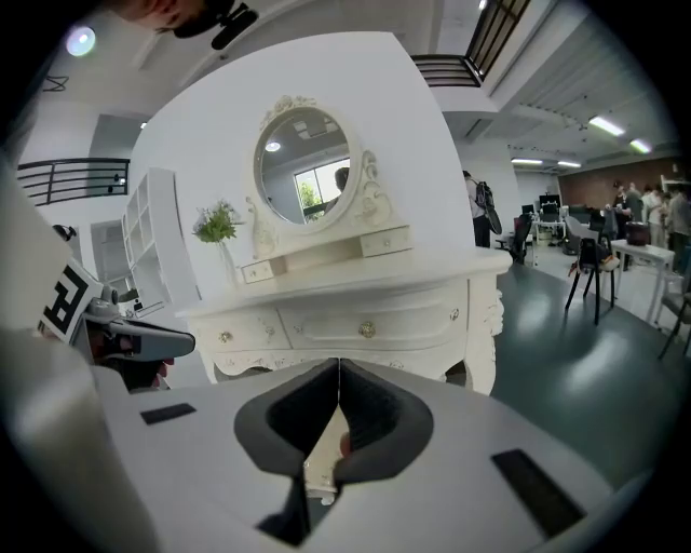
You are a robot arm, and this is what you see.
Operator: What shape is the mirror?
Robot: Oval
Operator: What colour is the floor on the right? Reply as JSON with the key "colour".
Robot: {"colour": "dark green"}
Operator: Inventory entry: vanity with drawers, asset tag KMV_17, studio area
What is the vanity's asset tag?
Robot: KMV_17
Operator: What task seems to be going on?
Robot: Using a gripper at a dressing table
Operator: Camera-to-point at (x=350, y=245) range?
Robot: 63.8 centimeters.
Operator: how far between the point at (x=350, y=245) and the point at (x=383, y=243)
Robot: 15.4 centimeters.
